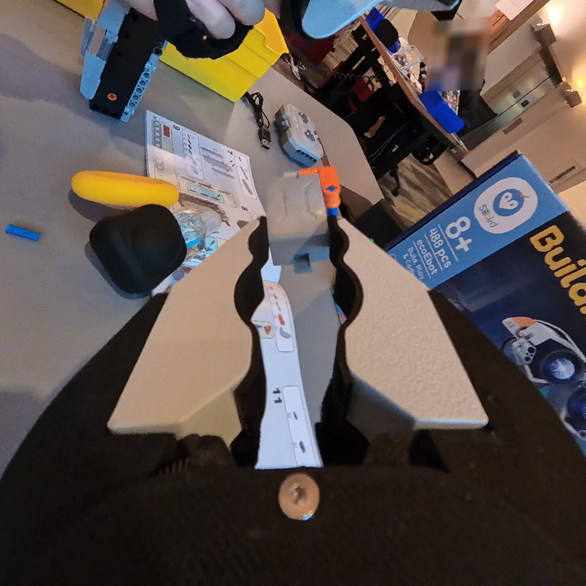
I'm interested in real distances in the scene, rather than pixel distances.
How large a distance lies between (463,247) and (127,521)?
0.952ft

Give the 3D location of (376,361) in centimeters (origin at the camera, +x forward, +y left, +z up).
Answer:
(7.7, -1.8, -1.4)

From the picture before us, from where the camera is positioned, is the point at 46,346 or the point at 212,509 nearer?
the point at 212,509

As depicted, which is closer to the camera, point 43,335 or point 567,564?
point 567,564

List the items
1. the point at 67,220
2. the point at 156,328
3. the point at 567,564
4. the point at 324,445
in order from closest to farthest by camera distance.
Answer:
the point at 567,564 < the point at 156,328 < the point at 67,220 < the point at 324,445

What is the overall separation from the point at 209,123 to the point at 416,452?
42.7 cm

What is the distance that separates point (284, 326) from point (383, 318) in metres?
0.229

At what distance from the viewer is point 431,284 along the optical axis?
0.990 ft

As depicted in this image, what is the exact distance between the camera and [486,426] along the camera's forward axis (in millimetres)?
65

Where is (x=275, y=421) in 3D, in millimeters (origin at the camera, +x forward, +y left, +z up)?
(270, 12, -91)

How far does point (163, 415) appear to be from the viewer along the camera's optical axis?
0.069m

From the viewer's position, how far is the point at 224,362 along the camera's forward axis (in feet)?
0.255

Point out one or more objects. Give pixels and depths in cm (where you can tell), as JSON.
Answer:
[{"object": "black wheel", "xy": [136, 246], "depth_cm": 21.2}, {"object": "grey block", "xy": [296, 226], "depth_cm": 13.6}, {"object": "small blue pin", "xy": [22, 232], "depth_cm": 21.0}, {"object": "yellow bin", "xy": [230, 63]}, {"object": "yellow ring", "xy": [123, 188]}, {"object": "orange connector", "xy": [328, 183], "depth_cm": 14.5}]

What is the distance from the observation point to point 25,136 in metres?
0.244

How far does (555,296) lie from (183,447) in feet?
0.831

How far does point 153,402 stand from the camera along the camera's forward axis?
0.233ft

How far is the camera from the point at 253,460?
0.244 metres

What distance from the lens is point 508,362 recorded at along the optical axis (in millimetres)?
75
